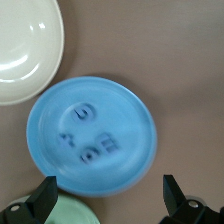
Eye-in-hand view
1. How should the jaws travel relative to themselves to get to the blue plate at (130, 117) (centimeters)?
right: 2.6, then up: 3.7, then forward: 13.2
